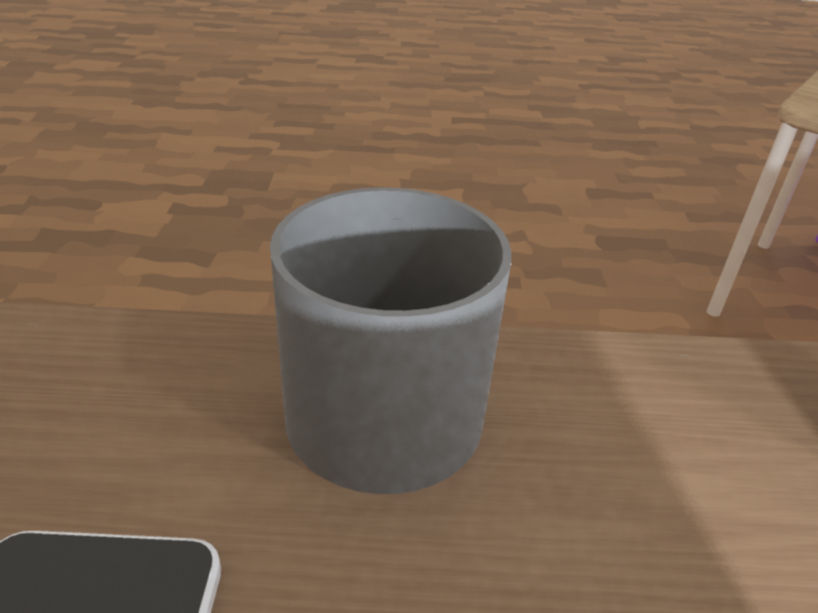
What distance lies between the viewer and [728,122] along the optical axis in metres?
2.398

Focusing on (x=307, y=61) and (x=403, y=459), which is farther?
(x=307, y=61)

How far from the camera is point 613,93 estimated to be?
2578mm

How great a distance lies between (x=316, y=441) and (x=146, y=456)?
72 mm

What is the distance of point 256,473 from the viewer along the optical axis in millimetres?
267

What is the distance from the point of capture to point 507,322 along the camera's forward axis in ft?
4.627

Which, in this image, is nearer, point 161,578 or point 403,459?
point 161,578

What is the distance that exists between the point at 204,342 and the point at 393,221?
11.5 cm

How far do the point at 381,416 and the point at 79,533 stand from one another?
11.2 centimetres

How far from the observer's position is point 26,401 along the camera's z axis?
0.291 m

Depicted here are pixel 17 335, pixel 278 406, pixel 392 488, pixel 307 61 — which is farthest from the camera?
pixel 307 61

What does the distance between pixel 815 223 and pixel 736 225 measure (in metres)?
0.234

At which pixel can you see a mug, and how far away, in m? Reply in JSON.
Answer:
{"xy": [387, 366], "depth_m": 0.222}

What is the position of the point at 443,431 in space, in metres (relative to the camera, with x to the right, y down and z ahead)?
(0.013, 0.046, 0.249)

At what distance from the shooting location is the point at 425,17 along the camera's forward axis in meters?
3.324

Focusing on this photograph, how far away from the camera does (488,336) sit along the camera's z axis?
0.781ft

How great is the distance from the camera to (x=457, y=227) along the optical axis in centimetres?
27.4

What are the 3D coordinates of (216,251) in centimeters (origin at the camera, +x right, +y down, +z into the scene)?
(-44.9, -12.9, 156.8)
